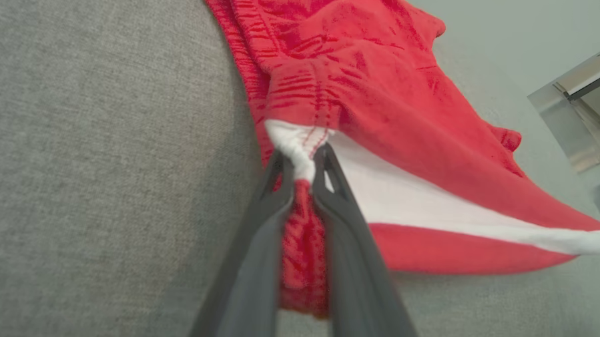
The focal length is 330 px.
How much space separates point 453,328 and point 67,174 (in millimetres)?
205

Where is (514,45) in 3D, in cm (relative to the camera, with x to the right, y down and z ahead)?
(64.3, -36.9, 94.7)

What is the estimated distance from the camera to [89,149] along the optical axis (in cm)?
11.1

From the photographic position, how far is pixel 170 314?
11.4cm

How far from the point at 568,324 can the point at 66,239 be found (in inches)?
14.12

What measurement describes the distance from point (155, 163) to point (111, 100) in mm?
30

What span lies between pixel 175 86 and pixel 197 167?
0.124ft

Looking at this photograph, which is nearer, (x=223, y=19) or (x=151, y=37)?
(x=151, y=37)

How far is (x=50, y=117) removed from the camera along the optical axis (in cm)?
10.7

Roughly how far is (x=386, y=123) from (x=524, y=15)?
3.271 ft

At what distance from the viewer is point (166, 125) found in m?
0.13

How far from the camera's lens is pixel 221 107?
148 mm

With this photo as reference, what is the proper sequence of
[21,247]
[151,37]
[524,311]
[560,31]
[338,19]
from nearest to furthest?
[21,247], [151,37], [338,19], [524,311], [560,31]

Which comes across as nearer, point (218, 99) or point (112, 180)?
point (112, 180)

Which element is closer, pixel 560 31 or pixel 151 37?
pixel 151 37

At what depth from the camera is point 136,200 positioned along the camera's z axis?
0.12m

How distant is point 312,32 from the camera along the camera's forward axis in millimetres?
178

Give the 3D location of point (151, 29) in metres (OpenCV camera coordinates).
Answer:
(-0.068, -0.063, 0.141)

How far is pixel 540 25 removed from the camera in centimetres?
89.0

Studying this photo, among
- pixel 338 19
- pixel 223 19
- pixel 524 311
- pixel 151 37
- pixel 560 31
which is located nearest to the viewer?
pixel 151 37

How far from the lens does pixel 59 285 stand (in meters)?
0.10

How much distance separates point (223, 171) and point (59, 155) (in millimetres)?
58

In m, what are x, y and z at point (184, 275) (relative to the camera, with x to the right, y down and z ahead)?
(-0.041, 0.038, 0.120)
